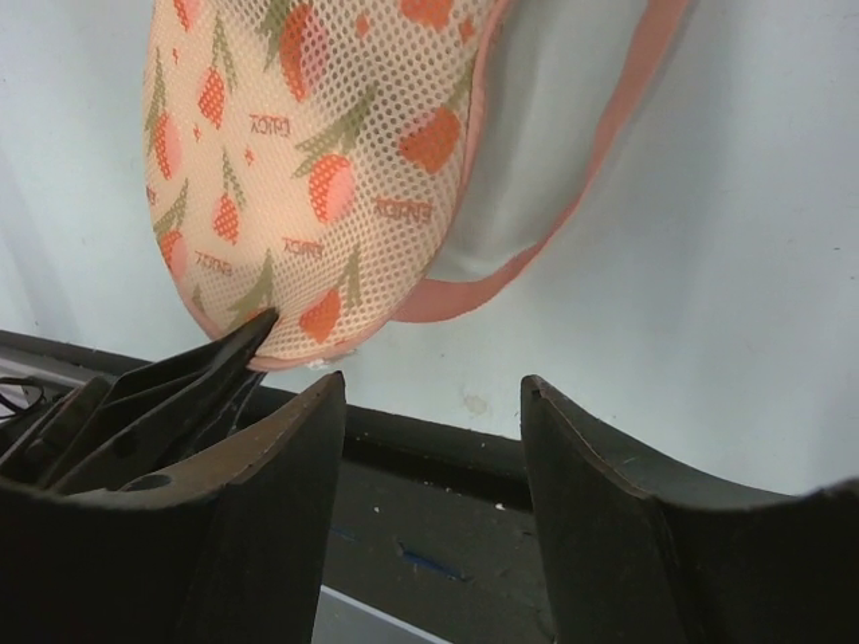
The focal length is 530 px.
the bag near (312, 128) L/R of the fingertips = Left.
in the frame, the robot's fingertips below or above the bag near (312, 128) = Below.
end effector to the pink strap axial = 0.075 m.
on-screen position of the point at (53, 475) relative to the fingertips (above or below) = Below.
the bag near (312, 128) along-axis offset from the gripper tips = 0.094 m.
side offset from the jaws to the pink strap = 0.002 m right.
